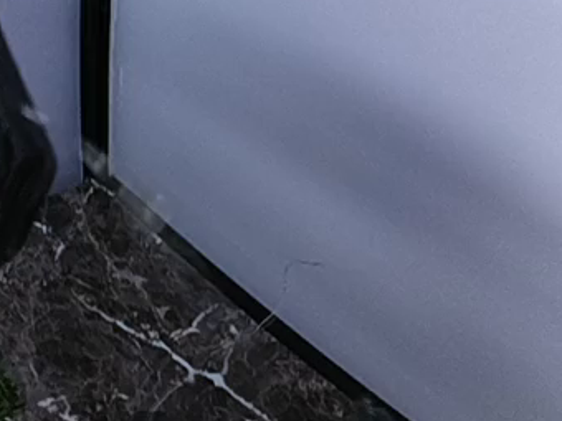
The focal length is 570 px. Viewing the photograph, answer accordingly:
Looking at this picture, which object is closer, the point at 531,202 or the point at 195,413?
the point at 531,202

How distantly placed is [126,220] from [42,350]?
0.750 feet

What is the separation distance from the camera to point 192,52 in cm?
58.7

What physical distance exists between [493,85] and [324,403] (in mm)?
343

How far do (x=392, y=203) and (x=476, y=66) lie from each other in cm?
14.4

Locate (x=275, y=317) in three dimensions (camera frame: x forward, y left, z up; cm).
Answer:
(64.6, 0.6, -12.4)

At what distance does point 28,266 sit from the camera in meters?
0.614

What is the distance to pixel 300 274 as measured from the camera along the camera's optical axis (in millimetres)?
596

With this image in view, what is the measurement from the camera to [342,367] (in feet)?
1.969

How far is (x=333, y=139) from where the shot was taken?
500 millimetres

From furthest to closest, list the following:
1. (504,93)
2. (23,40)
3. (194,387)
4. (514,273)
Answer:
(23,40), (194,387), (514,273), (504,93)

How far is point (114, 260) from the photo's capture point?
64.9 cm

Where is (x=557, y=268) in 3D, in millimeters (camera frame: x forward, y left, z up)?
(394, -209, -48)

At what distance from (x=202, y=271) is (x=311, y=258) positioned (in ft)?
0.545

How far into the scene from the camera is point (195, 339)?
0.583 meters

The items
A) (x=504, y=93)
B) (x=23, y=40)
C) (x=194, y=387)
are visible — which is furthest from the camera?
(x=23, y=40)

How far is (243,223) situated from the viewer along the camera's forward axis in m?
0.629

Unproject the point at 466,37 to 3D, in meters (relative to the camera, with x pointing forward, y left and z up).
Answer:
(0.379, -0.135, 0.122)

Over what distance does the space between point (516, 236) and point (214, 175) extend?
0.348 m

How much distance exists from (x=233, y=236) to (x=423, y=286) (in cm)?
24.5

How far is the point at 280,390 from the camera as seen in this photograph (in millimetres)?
548

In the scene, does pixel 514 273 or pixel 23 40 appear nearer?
pixel 514 273

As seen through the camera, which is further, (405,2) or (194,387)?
(194,387)
